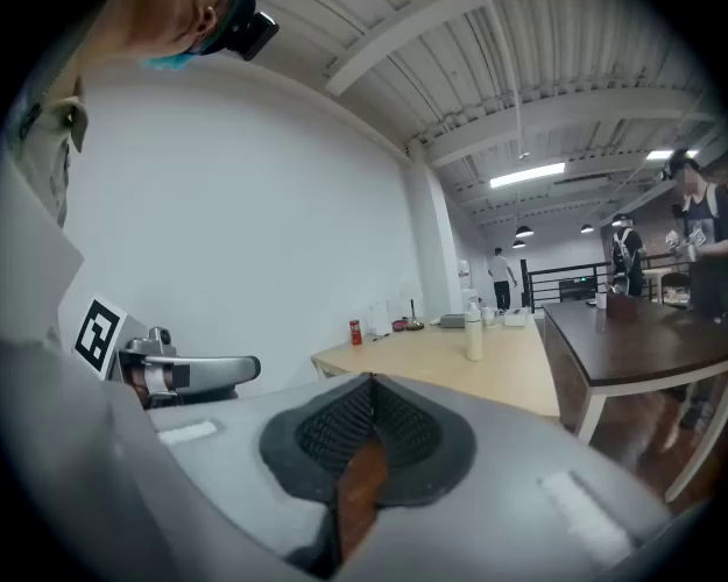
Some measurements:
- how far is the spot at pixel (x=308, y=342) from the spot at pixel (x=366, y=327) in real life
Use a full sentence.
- The direct distance between the spot at pixel (x=366, y=327) and the spot at pixel (x=308, y=342) works out to 44.1 centimetres.
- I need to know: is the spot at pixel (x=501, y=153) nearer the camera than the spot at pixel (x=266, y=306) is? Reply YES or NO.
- NO
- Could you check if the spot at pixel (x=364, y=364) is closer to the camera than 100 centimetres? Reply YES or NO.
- YES
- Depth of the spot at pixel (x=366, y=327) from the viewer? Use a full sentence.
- The estimated depth of the spot at pixel (x=366, y=327) from the camera is 120.8 centimetres.
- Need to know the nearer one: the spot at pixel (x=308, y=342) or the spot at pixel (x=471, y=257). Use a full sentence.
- Of the two, the spot at pixel (x=308, y=342) and the spot at pixel (x=471, y=257), the one nearest the camera is the spot at pixel (x=308, y=342).
